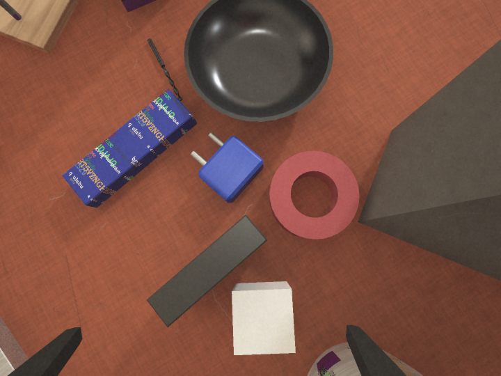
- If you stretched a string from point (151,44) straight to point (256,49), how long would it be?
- approx. 8.4 centimeters
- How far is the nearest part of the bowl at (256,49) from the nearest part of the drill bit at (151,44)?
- approx. 2.1 centimeters
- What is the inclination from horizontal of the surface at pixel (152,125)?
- approx. 0 degrees
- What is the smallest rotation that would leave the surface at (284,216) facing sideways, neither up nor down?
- approx. 90 degrees
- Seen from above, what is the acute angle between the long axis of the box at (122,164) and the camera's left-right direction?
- approx. 42 degrees
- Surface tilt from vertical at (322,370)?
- approx. 5 degrees
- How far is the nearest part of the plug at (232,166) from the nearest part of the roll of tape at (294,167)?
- approx. 1.0 centimeters
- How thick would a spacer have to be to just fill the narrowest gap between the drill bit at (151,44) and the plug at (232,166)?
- approx. 3.9 centimeters
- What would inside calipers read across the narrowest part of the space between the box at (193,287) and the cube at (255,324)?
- approx. 0.9 centimeters
